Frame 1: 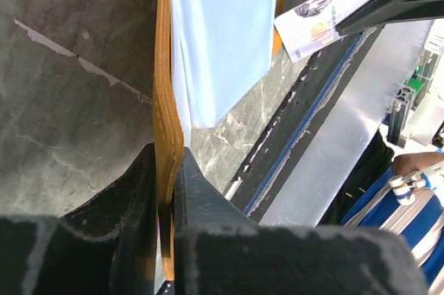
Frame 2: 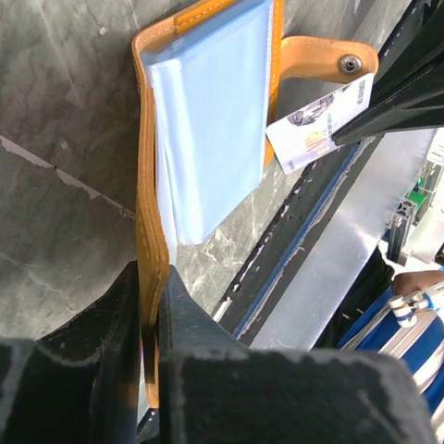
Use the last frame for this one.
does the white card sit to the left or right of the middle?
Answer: Right
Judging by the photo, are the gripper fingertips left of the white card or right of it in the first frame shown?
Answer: Left
